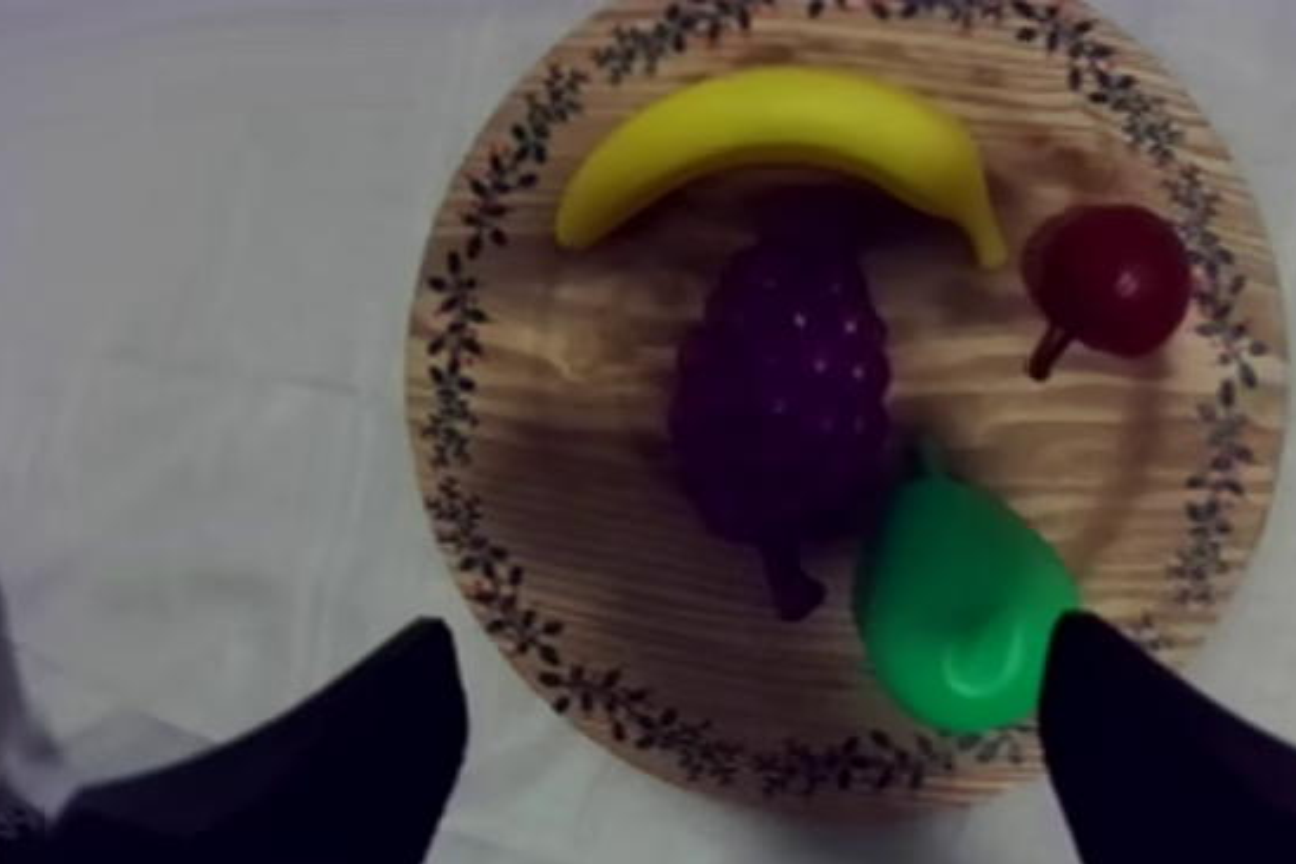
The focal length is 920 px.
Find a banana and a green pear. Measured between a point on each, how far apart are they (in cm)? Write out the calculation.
Banana: pixel (773, 133), depth ≈ 25.9 cm
Green pear: pixel (961, 603), depth ≈ 23.9 cm
Offset across the image ≈ 14.3 cm
Depth offset = 25.9 - 23.9 = 2.0 cm
Straight-line distance = √(offset across the image² + depth offset²) = √(14.3² + 2.0²) = 14.4 cm
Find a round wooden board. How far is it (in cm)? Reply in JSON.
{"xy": [454, 331], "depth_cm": 30.4}
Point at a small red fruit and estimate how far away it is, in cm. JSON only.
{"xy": [1110, 270], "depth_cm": 25.0}
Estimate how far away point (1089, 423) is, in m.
0.286
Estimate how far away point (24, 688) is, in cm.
35.3
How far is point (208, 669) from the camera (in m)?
0.335
